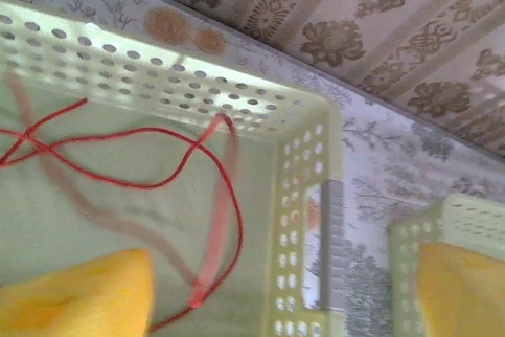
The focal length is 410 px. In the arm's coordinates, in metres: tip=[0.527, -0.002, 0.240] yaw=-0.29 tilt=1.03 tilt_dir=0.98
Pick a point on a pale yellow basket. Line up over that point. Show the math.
Pale yellow basket: pixel (255, 322)
Where the gripper would land: (140, 314)
Offset right in the picture ≈ 0.082 m
Offset up in the picture ≈ -0.004 m
Picture right, in the arm's axes = (cos(yaw), sin(yaw)) = (cos(-0.29), sin(-0.29)) = (0.958, -0.286)
Picture up, in the arm's axes = (-sin(yaw), cos(yaw)) = (0.286, 0.958)
Move = offset right · picture right + offset up · picture up = 0.082 · (0.958, -0.286) + (-0.004) · (0.286, 0.958) = (0.077, -0.027) m
Goal = tip + move = (0.527, -0.002) + (0.077, -0.027) = (0.604, -0.029) m
Length of the move = √(0.077² + (-0.027)²) = 0.082 m
Lined up to begin with (within 0.02 m)? 0.082 ≥ 0.02, so no
